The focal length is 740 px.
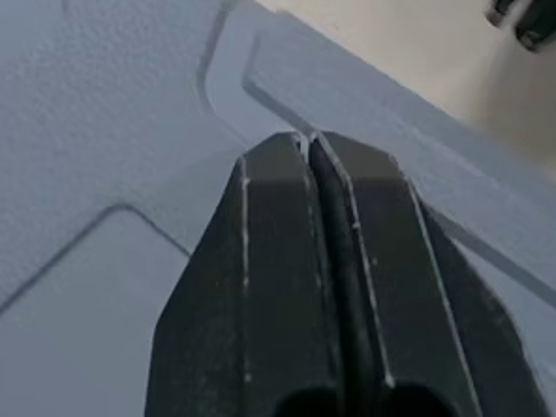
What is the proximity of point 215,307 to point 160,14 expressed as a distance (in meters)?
0.069

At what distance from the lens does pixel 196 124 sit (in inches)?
4.26

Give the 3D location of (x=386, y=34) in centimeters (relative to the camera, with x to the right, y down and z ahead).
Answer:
(2.3, -3.7, 15.4)

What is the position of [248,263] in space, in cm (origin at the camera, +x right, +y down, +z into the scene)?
(-0.3, 0.5, 6.5)

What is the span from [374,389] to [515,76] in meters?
0.105

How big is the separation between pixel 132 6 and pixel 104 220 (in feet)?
0.126

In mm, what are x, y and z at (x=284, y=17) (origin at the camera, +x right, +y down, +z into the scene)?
(1, -32, 123)

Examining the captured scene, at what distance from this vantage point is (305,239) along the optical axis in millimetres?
68

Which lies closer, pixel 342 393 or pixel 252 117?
pixel 342 393

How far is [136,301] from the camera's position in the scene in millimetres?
98

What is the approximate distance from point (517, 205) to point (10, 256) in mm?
71

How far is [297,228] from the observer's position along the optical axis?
0.069 m

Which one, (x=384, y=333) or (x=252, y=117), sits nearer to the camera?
(x=384, y=333)

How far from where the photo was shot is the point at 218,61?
11.5 cm

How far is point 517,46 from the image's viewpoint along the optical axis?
15.0cm

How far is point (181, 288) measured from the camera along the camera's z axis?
68 millimetres

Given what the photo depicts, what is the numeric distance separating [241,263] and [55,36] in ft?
0.221

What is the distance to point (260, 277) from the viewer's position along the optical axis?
0.210ft

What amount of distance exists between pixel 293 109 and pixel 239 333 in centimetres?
5.6

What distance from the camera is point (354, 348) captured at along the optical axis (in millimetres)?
62
